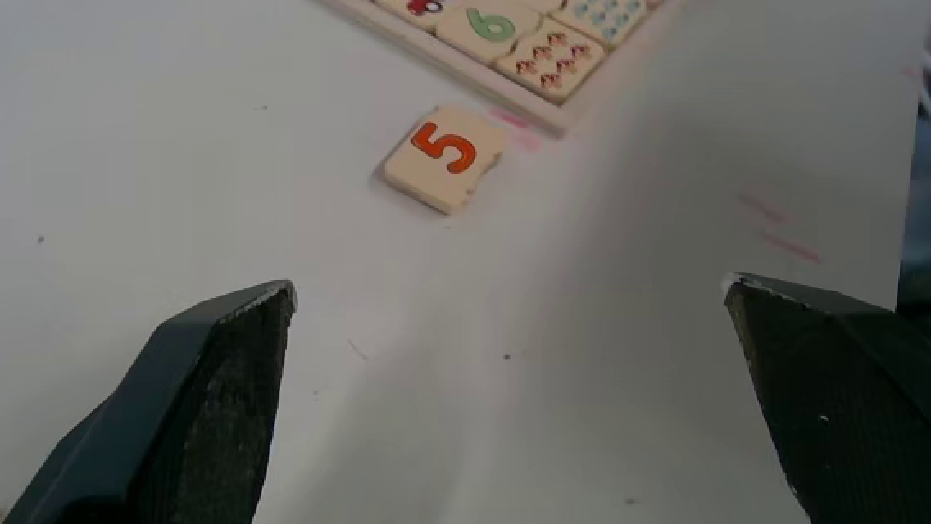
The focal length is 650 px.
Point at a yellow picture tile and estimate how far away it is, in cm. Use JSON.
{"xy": [438, 166], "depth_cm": 19.9}
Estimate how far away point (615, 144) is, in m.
0.22
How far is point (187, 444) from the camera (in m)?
0.06
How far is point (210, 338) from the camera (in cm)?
7.3
